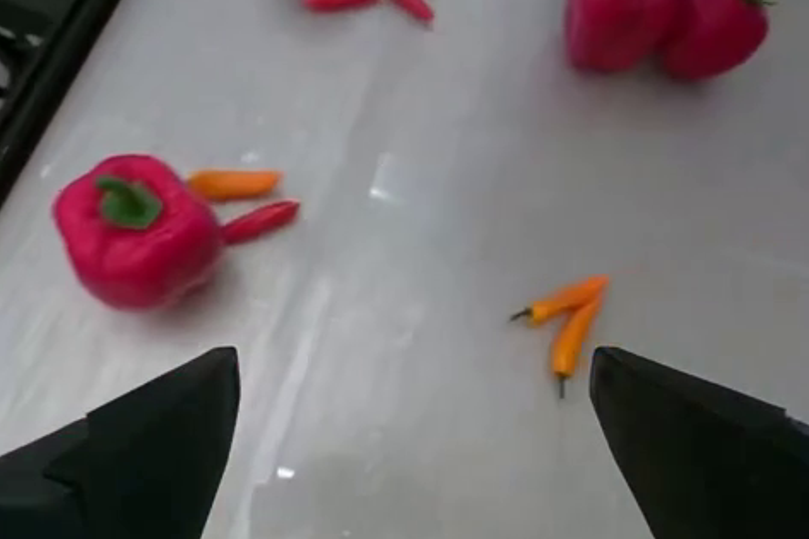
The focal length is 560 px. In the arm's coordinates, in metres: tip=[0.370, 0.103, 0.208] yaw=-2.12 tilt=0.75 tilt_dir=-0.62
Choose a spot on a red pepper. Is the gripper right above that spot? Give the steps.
Red pepper: at (620, 12)
Going straight down, the gripper lands at: (362, 469)
Offset right in the image ≈ 0.153 m
Offset up in the image ≈ 0.263 m
Image right, in the arm's axes = (cos(yaw), sin(yaw)) = (cos(-2.12), sin(-2.12)) = (-0.522, -0.853)
Image up, in the arm's axes = (-sin(yaw), cos(yaw)) = (0.853, -0.522)
Move = offset right × image right + offset up × image up = 0.153 × (-0.522, -0.853) + 0.263 × (0.853, -0.522) = (0.144, -0.268) m
Goal = tip + move = (0.370, 0.103) + (0.144, -0.268) = (0.514, -0.165) m
Distance to move = √(0.144² + (-0.268)²) = 0.304 m
Lined up (within 0.02 m)? 0.304 ≥ 0.02, so no
